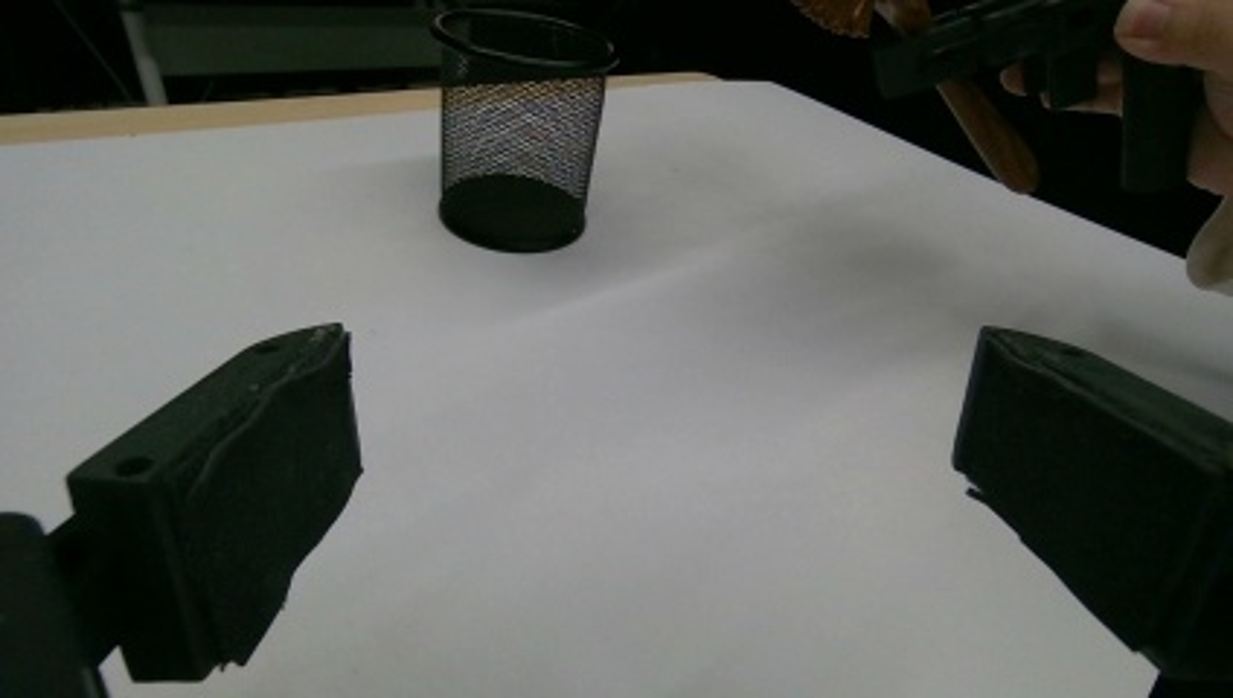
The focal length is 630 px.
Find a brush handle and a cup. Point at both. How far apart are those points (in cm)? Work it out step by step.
Brush handle: pixel (995, 138), depth ≈ 29.8 cm
Cup: pixel (527, 65), depth ≈ 27.1 cm
Difference across the image ≈ 22.0 cm
Depth difference = 29.8 − 27.1 = 2.7 cm
Straight-line distance = √(difference across the image² + depth difference²) = √(22.0² + 2.7²) = 22.2 cm
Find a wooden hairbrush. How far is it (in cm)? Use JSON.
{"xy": [1022, 167], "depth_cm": 30.1}
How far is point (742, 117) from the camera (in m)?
0.582
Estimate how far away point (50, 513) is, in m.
0.180
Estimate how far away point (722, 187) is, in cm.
45.1
